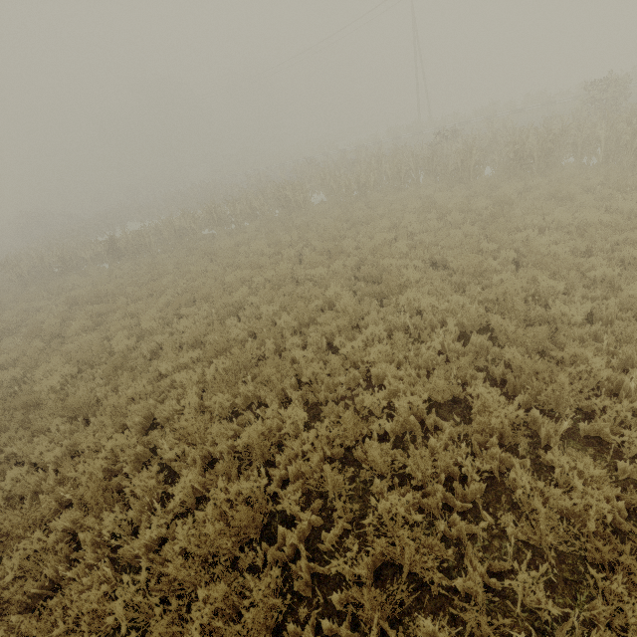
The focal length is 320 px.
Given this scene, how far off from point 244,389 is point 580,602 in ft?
17.4

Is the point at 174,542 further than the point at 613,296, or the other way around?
the point at 613,296

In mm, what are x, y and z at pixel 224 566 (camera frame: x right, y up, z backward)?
(-1092, -2883, -3697)

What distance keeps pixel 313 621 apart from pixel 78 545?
3.85 metres

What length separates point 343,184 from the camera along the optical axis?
16.0 m

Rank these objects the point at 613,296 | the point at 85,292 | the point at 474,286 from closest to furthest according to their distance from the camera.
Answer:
the point at 613,296
the point at 474,286
the point at 85,292

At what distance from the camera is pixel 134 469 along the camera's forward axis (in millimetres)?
5559

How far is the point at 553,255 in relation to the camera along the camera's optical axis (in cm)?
757

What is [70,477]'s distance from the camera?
17.9 ft

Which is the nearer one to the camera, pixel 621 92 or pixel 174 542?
pixel 174 542

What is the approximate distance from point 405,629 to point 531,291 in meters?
5.92

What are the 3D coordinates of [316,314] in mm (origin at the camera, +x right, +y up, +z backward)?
(-64, 114, -8133)

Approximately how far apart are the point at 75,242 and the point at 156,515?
1058 inches

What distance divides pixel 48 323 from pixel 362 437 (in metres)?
12.7

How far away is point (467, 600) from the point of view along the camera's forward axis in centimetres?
323

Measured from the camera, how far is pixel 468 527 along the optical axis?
359 cm

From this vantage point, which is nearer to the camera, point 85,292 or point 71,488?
point 71,488

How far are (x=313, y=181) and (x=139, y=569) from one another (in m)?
22.9

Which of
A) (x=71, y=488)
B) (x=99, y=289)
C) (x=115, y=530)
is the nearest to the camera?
(x=115, y=530)

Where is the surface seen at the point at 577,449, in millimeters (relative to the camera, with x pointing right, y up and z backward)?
(3393, -1713, -4168)
